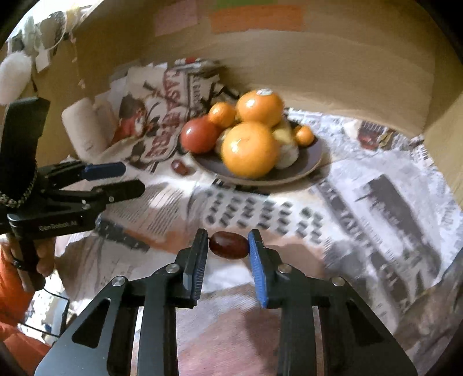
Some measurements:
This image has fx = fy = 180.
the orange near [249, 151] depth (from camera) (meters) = 0.17
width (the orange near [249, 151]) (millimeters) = 59
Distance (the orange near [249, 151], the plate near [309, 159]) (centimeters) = 9
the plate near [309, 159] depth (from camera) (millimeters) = 213
